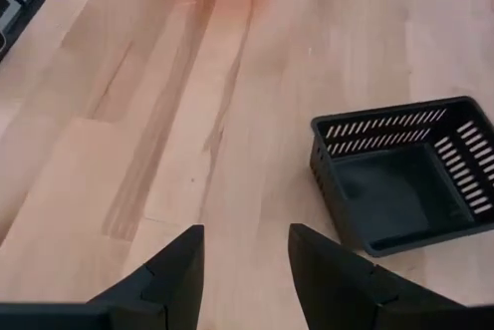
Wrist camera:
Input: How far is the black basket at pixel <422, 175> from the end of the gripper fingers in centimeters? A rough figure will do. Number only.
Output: 26
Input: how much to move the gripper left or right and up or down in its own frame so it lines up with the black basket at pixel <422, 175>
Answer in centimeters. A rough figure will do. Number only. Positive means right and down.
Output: 18, 4
